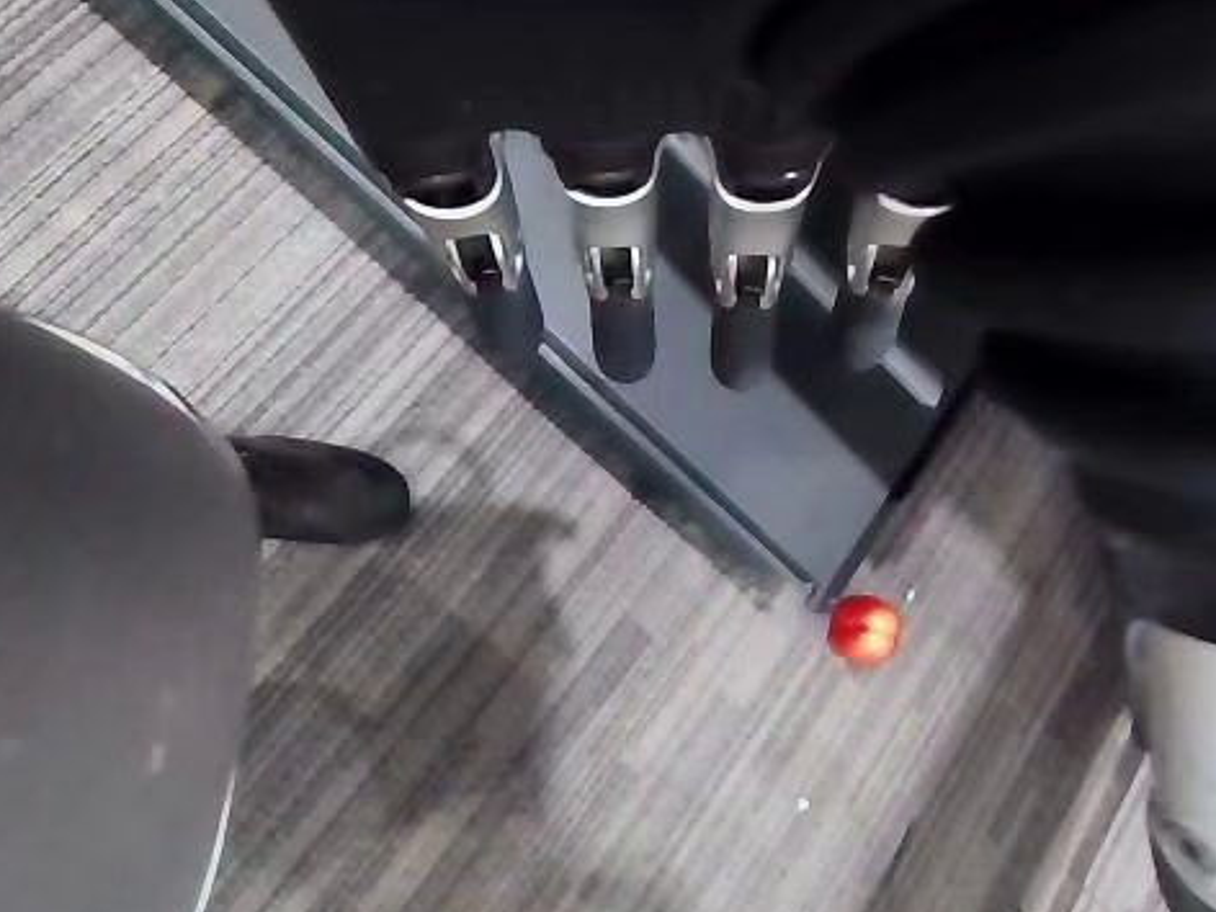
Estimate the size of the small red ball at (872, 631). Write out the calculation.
Physical span ~ 6.3 cm
Edges: (829, 623), (900, 637)
Span in the image = sqrt((900 - 829)**2 + (637 - 623)**2) = 72 px
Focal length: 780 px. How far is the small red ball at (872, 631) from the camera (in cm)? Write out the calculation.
Distance = focal length * physical span / span in the image = 780 * 6.3 / 72 = 68.2 cm
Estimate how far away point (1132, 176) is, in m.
0.06
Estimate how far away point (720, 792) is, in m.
0.69
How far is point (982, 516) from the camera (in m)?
0.81
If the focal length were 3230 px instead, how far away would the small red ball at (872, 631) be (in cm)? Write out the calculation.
Distance = focal length * physical span / span in the image = 3230 * 6.3 / 72 = 282.6 cm
